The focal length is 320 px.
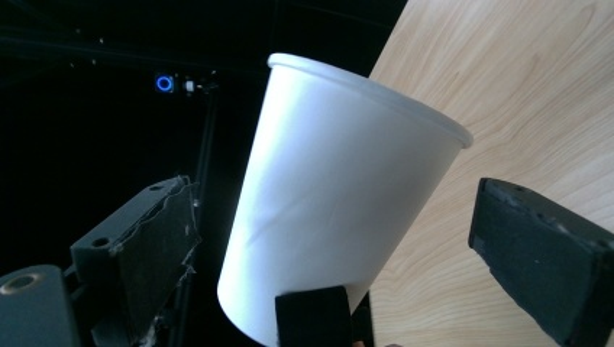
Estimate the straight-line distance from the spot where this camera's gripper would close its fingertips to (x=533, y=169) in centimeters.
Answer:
20.3

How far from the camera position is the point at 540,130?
0.232 m

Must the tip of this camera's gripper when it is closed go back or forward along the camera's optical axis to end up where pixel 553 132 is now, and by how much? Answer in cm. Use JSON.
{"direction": "forward", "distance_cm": 10.9}

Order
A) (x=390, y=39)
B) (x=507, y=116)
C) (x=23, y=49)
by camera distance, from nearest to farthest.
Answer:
(x=507, y=116), (x=390, y=39), (x=23, y=49)

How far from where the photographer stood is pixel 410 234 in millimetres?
399

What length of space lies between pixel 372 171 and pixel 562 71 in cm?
22.6

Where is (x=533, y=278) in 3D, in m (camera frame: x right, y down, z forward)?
(0.050, 0.023, 0.068)

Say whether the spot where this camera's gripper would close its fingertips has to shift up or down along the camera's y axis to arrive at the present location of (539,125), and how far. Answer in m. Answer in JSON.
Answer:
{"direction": "up", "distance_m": 0.045}

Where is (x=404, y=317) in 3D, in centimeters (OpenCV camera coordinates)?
(12.6, 18.2, 39.6)

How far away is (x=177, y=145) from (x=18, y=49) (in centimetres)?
68.6

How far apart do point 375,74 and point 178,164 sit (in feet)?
3.868

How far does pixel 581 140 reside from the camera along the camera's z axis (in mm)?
203

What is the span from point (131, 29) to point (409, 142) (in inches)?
59.31

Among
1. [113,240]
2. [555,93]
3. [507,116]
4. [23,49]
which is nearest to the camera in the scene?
[113,240]

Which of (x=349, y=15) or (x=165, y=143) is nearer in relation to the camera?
(x=349, y=15)

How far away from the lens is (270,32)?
4.338 feet

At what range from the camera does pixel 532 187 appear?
0.235 m

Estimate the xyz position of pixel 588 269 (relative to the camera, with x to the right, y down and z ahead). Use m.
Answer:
(0.051, 0.017, 0.056)

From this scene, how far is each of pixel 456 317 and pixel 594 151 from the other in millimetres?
190

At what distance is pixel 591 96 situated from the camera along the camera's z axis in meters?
0.199

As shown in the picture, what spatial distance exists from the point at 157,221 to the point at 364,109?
5.6 centimetres

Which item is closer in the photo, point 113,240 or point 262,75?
point 113,240

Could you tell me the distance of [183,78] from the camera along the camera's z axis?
1407 mm

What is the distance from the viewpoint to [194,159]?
1488 mm

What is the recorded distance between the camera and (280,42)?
1360 millimetres

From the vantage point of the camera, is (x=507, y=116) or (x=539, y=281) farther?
(x=507, y=116)

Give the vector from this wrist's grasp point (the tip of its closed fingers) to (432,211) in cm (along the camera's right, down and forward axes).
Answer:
(13.5, 3.5, 24.4)
